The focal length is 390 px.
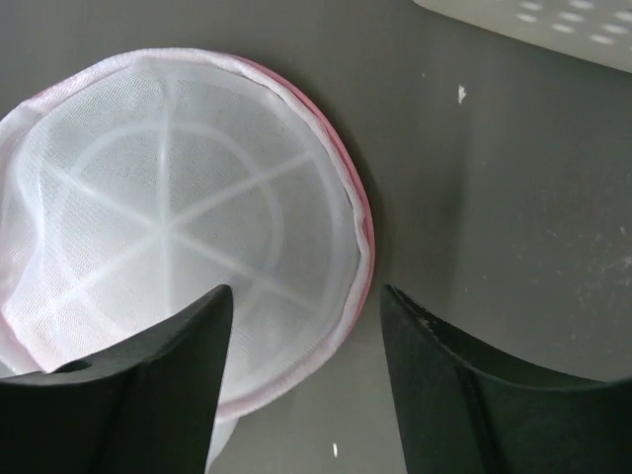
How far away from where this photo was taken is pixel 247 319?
164 mm

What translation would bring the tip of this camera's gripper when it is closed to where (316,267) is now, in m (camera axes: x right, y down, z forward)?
(0.004, -0.009, 0.017)

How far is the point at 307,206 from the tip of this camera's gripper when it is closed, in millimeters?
38

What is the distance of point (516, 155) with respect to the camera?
0.149 m

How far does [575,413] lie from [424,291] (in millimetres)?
131

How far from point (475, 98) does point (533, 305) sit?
3.42 inches

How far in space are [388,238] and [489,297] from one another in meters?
0.049

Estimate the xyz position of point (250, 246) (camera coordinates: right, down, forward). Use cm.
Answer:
(-2.8, 0.3, 16.3)

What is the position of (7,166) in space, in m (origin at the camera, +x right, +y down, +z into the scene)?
(-0.131, -0.031, 0.162)

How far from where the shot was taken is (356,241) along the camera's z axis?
0.542 feet

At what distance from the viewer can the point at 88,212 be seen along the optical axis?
0.534 ft

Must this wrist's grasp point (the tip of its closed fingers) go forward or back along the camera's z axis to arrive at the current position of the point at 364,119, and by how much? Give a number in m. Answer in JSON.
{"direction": "forward", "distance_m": 0.019}

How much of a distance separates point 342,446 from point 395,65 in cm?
19.0

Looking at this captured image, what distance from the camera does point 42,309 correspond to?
0.165 meters

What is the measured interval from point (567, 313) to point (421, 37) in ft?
0.410

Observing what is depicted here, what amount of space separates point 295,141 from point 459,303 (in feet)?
0.326

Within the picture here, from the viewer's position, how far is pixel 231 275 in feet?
0.535

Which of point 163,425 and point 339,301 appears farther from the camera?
point 339,301

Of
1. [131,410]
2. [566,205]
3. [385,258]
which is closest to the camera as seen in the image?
[131,410]

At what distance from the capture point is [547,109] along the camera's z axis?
142mm

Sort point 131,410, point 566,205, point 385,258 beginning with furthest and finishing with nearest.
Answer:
point 385,258 → point 566,205 → point 131,410

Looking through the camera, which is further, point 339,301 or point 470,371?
point 339,301

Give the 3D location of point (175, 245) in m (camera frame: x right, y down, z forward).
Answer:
(-0.059, 0.002, 0.162)

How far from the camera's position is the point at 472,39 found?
0.147 metres

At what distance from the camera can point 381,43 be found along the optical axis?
0.159 m

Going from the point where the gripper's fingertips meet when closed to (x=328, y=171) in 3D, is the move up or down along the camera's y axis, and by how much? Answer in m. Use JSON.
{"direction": "up", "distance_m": 0.049}
